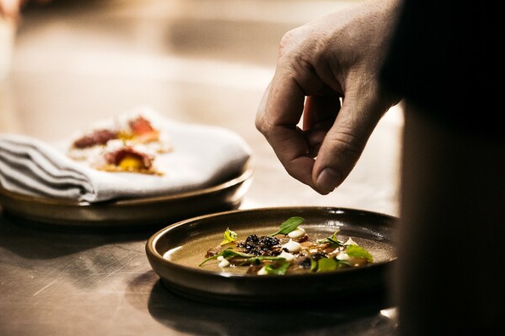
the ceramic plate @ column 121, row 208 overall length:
18 centimetres
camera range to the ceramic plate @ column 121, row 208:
103 centimetres
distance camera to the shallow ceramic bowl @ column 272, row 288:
87 centimetres
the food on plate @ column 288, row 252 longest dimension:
11 centimetres
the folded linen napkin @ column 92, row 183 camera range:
101 centimetres
